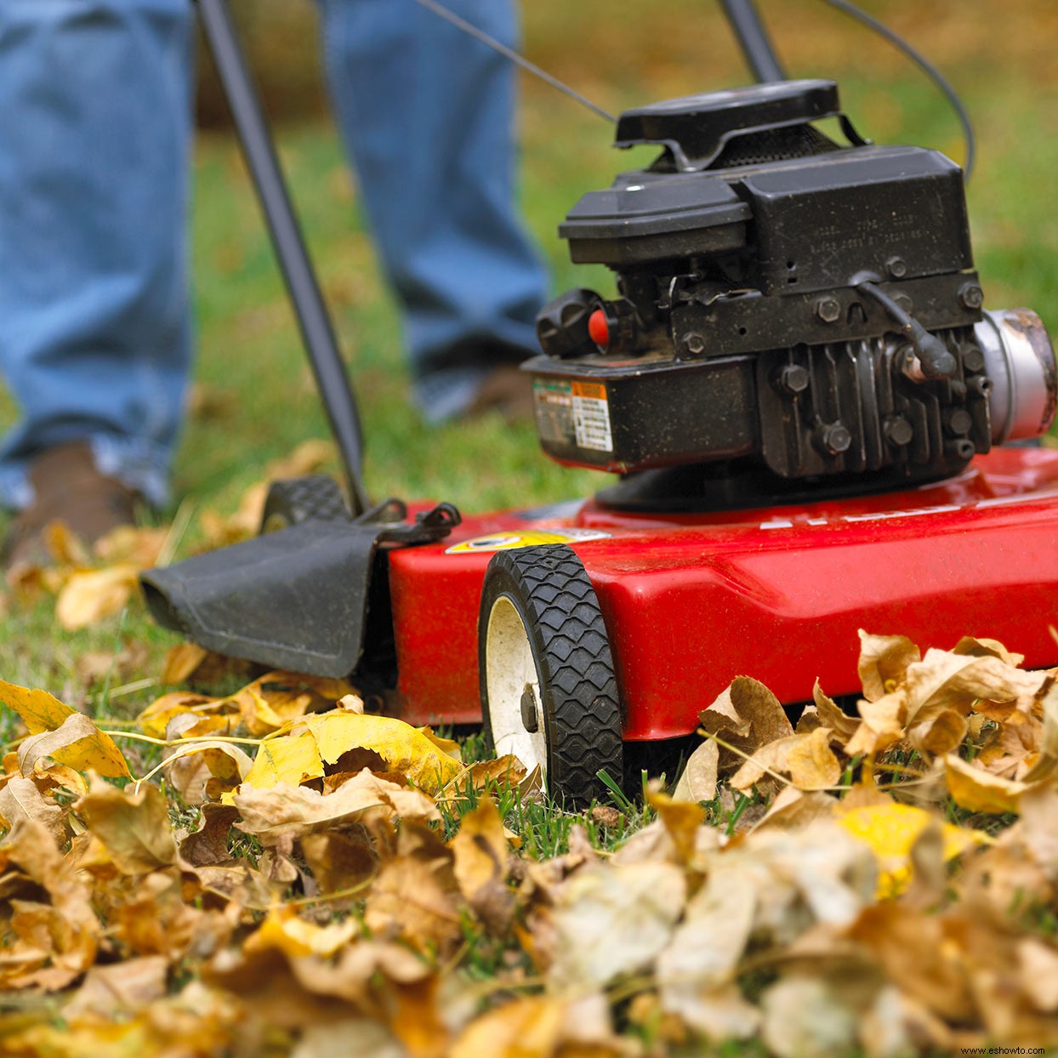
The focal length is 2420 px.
is the black tire tread at pixel (x=571, y=668) thinner than 0.02 metres across
Yes or no?
no

The fallen leaf at pixel (x=326, y=809): how long (metres)?
about 0.12 metres

I'd like to know the distance between the fallen leaf at pixel (x=326, y=809) and the black tire tread at pixel (x=571, y=668). Give it in metres.
about 0.18 metres

In the real world, how long is the black tire tread at pixel (x=571, y=668) (metres)?
about 0.17 metres

